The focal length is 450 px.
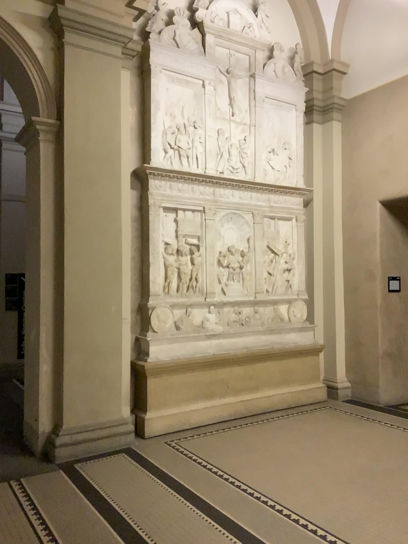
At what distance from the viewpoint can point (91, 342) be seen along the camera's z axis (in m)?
4.45

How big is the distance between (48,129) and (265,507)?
12.4 feet

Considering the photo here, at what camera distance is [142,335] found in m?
4.93

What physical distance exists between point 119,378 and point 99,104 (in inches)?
109

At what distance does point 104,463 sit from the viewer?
4.02 meters

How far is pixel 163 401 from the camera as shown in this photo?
193 inches

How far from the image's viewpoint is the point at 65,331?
434cm

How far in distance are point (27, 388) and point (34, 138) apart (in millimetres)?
2429

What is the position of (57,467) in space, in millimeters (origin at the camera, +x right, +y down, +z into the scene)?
(-1272, 1758, 3965)

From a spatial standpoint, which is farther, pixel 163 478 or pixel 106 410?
pixel 106 410

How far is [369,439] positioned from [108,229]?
3.36m

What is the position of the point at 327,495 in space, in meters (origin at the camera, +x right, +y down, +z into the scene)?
(0.93, 1.72, 3.41)

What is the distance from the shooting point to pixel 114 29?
15.0ft

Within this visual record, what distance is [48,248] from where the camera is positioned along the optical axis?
14.5ft

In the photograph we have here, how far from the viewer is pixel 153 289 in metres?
4.96

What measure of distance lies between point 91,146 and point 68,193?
21.0 inches

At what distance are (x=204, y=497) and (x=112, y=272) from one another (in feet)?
7.43

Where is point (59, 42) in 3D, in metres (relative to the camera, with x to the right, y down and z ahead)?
(-1.39, -2.16, 4.39)

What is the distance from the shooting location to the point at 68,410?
14.1ft

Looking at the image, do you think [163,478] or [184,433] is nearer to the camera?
[163,478]
